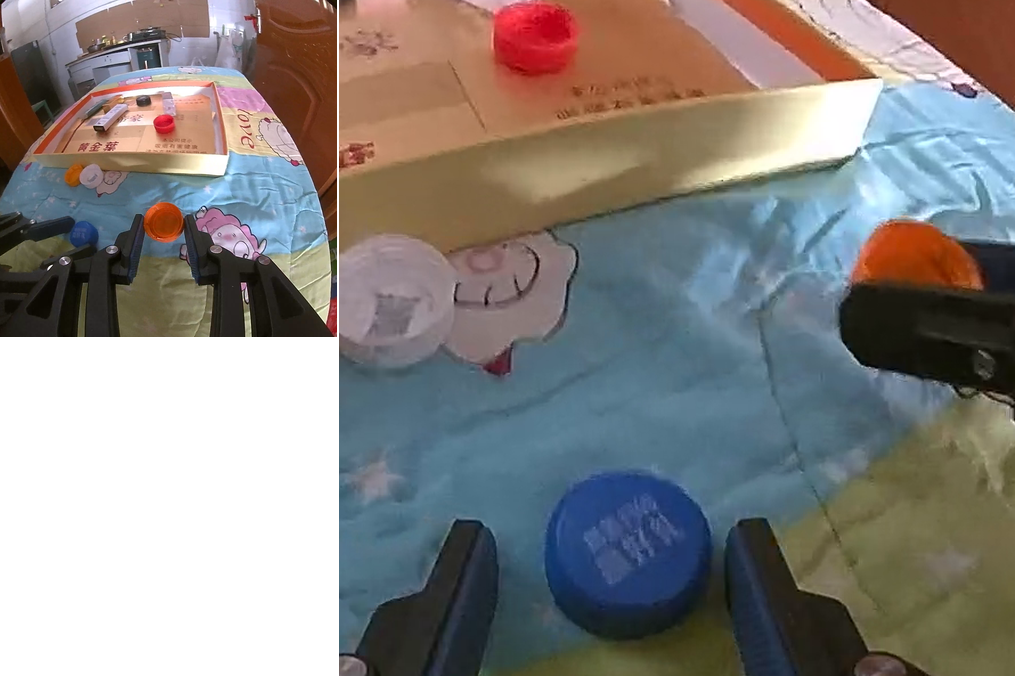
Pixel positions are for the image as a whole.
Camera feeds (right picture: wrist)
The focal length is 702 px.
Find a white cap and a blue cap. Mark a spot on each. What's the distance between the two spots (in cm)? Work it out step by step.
White cap: at (385, 300), depth ≈ 14.9 cm
Blue cap: at (628, 551), depth ≈ 11.7 cm
Offset in the image plane ≈ 7.0 cm
Depth offset = 14.9 - 11.7 = 3.2 cm
Straight-line distance = √(offset in the image plane² + depth offset²) = √(7.0² + 3.2²) = 7.7 cm
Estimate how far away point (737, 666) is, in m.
0.118
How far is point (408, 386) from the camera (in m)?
0.147
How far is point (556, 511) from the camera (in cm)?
12.2
